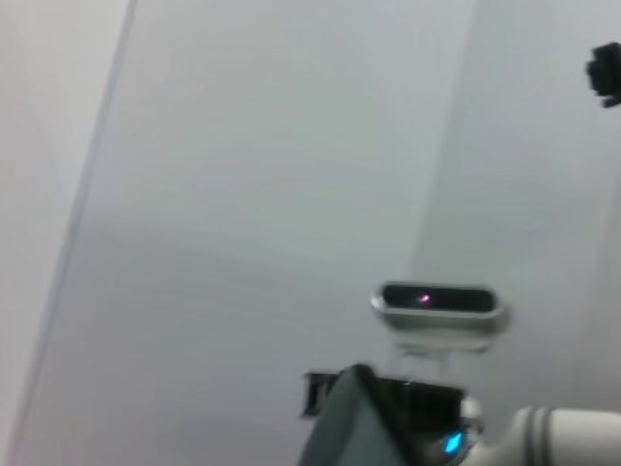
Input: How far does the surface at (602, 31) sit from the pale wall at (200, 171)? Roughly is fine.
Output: Looks like 94 cm.
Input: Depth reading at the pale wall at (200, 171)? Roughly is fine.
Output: That's 91 cm.
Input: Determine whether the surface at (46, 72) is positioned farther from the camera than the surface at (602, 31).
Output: No.
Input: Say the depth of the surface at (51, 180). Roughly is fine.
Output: The camera is 84 cm from the surface at (51, 180).
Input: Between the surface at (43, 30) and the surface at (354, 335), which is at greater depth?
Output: The surface at (354, 335) is further.
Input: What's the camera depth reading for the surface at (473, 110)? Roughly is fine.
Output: Depth: 150 cm.
